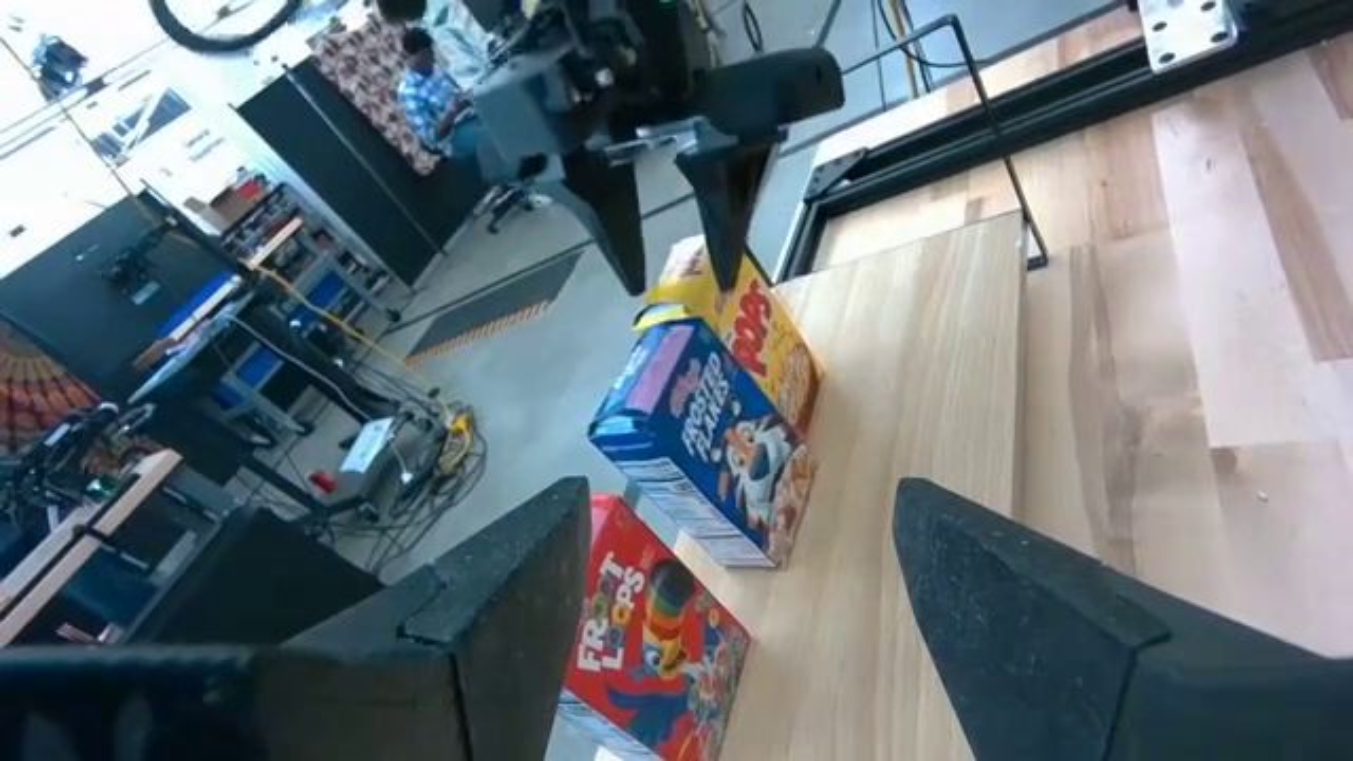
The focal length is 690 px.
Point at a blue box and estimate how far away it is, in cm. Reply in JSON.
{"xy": [692, 434], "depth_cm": 31.9}
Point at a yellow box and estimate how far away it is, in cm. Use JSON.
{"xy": [745, 313], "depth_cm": 38.6}
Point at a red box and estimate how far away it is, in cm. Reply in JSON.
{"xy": [660, 645], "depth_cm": 28.7}
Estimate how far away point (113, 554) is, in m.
2.165
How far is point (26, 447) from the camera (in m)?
2.278
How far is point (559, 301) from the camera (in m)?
3.439
